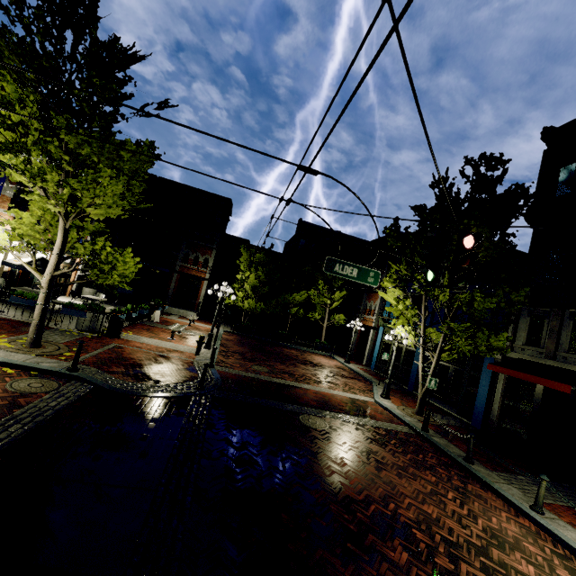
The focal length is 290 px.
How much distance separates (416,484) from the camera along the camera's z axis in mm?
6902

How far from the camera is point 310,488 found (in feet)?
18.7

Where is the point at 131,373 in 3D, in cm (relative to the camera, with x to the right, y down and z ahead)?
(-502, 274, 927)

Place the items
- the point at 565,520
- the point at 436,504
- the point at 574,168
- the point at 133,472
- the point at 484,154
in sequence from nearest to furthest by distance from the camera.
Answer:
1. the point at 133,472
2. the point at 436,504
3. the point at 565,520
4. the point at 484,154
5. the point at 574,168

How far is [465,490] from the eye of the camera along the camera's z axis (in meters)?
7.22

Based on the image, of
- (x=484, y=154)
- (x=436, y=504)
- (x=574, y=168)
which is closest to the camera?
(x=436, y=504)

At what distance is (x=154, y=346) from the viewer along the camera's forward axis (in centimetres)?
1301

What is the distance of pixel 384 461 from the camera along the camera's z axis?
25.3 ft

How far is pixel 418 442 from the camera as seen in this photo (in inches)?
386

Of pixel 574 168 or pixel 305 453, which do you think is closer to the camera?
pixel 305 453

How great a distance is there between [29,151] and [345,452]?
11044 mm

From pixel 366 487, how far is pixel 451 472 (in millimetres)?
3480

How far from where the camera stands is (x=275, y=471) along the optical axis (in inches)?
236

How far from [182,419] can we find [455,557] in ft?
19.8

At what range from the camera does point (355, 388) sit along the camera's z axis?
15531mm

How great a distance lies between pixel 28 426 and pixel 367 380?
1686 cm

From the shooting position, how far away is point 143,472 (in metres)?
4.95

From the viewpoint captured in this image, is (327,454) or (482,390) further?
(482,390)

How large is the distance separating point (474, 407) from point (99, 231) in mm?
17566

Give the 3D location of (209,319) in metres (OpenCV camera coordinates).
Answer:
(-7.87, 3.19, 28.78)

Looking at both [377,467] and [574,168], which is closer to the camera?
[377,467]

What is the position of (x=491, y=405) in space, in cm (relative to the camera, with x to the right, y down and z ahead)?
(922, 531, 1303)

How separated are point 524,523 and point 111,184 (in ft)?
43.7
